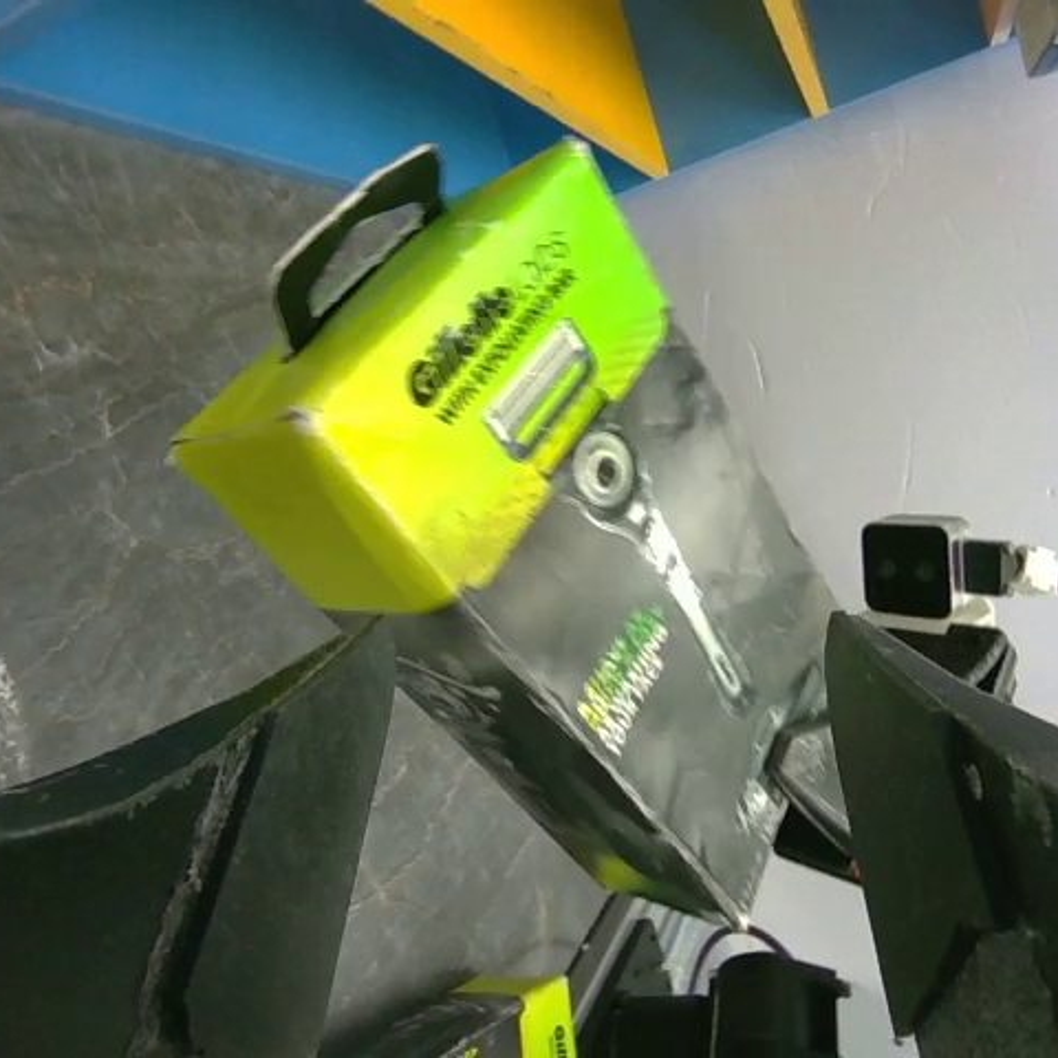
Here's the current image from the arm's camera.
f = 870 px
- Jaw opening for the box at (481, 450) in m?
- I'd estimate 0.105 meters.
